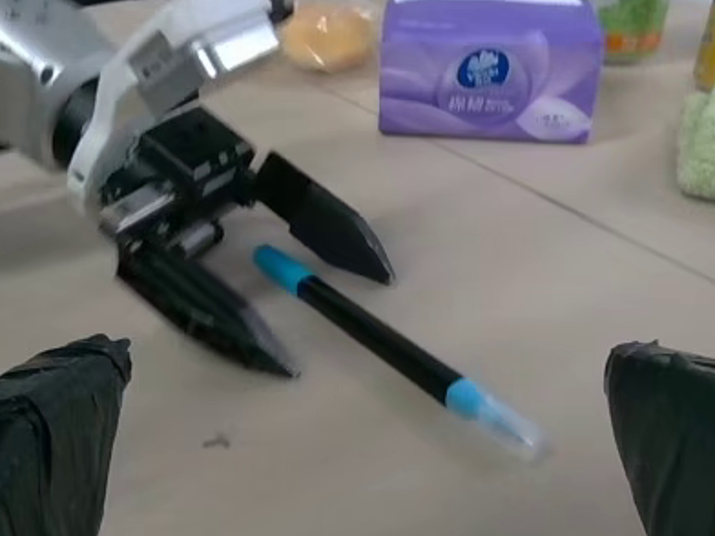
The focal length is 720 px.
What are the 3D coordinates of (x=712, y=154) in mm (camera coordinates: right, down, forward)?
(162, -52, 348)

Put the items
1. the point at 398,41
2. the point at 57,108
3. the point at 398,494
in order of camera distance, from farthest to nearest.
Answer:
1. the point at 398,41
2. the point at 57,108
3. the point at 398,494

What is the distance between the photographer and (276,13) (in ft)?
0.93

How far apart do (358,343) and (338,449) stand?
0.164 feet

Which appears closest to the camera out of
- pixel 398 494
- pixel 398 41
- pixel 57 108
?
pixel 398 494

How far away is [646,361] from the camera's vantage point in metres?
0.09

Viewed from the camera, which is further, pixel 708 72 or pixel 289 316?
pixel 708 72

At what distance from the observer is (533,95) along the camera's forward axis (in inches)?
15.63

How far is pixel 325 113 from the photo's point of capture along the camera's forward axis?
1.467ft

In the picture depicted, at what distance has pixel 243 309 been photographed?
9.89 inches

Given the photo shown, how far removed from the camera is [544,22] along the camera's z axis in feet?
1.29

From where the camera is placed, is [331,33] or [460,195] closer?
[460,195]

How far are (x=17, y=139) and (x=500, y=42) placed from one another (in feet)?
0.80

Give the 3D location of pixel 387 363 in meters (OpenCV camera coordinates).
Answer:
(0.010, 0.033, 0.246)

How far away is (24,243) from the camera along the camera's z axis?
30.3cm

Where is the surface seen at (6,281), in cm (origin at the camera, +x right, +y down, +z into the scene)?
(-14.1, 0.5, 27.7)

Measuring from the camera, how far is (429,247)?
1.019 feet

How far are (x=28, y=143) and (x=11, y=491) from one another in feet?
0.84

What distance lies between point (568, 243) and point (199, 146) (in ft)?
0.53

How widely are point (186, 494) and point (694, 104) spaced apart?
13.03 inches

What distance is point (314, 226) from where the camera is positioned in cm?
29.9

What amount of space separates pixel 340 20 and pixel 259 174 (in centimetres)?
22.3
